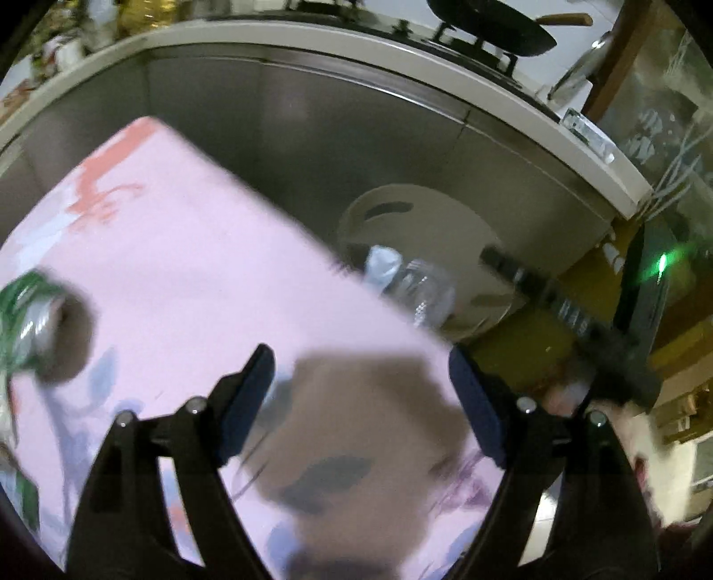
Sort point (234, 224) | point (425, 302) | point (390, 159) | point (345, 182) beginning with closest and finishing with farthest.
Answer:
point (234, 224) < point (425, 302) < point (390, 159) < point (345, 182)

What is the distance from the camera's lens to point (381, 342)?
0.630 ft

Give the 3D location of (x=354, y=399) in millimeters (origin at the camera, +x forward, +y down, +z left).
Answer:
(171, 76, 4)

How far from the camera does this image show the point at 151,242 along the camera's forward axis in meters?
0.180

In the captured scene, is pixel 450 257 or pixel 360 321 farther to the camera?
pixel 450 257

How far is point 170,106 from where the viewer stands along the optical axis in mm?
454

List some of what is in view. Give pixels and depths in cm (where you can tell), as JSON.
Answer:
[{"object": "clear plastic bottle", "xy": [424, 290]}, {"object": "pink flowered tablecloth", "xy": [200, 267], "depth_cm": 18.3}, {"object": "crushed green can", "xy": [26, 307]}, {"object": "beige bin", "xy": [424, 214], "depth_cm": 38.0}, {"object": "dark wok", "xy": [490, 26]}]

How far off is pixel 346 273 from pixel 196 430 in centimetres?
15.7

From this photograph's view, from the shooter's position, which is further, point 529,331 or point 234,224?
point 529,331

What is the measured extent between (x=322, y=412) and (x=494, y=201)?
1.511 feet

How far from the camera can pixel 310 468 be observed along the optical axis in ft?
0.467

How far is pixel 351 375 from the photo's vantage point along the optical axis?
0.583 ft

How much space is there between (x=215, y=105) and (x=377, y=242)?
1.555 feet

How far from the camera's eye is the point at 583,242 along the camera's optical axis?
17.13 inches

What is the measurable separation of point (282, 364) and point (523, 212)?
0.491 m

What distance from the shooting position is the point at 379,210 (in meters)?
0.362

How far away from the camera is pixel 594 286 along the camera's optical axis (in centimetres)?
42.9

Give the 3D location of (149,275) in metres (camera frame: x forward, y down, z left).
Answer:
(0.167, -0.006, 0.163)
